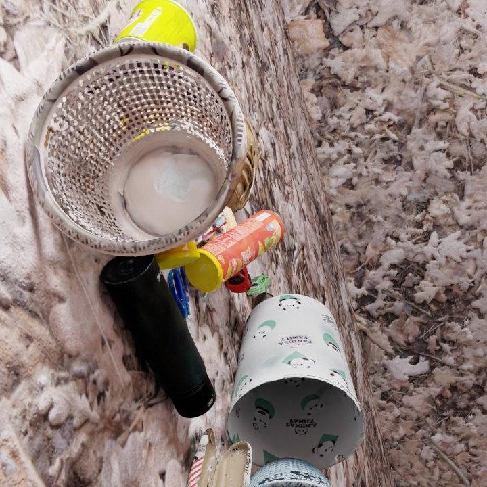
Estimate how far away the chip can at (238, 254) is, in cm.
105.5
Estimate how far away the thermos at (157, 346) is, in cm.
80.2
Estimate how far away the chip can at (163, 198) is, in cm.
85.0
